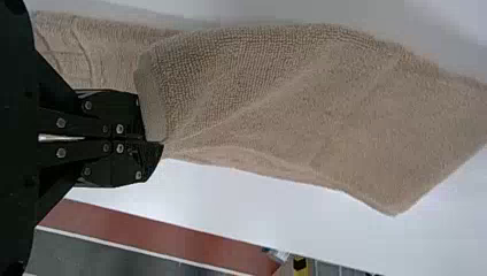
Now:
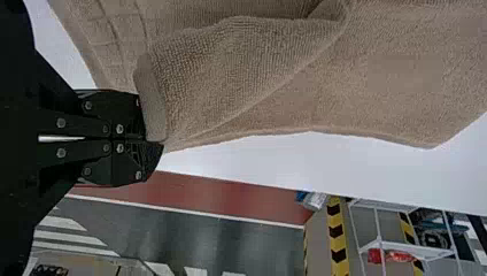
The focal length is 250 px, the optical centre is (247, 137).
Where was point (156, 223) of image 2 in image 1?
[109, 262]
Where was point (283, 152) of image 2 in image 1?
[222, 200]
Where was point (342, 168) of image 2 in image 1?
[282, 223]
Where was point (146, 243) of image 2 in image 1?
out of view
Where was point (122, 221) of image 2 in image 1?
[71, 256]
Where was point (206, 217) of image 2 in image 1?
[165, 261]
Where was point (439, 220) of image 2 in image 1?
out of view
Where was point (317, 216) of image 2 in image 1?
[282, 270]
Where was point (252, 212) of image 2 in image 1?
[215, 259]
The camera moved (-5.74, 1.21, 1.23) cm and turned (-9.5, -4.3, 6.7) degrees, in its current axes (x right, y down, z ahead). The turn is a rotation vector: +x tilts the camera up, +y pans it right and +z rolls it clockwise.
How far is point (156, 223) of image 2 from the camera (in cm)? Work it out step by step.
In image 1: (109, 262)
Lens distortion: small
Without the rotation = (109, 262) rotated by (9.5, 4.3, -6.7) degrees = (152, 223)
Shift in x = 152 − 156 = -4 px, too small to triangulate
Estimated depth ≈ 356.1 cm
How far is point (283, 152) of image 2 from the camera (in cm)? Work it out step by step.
In image 1: (222, 200)
Lens distortion: small
Without the rotation = (222, 200) rotated by (9.5, 4.3, -6.7) degrees = (246, 159)
Shift in x = 246 − 283 = -37 px
Pixels from centre = 246 − 247 = -1 px
Depth = (focal length × move right − pixels from centre × move ahead) / shift = (250 × (-5.74) − (-1) × 1.23) / (-37) = (-1435 − (-1.23)) / (-37) = -1433.77 / (-37) = 38.8 cm
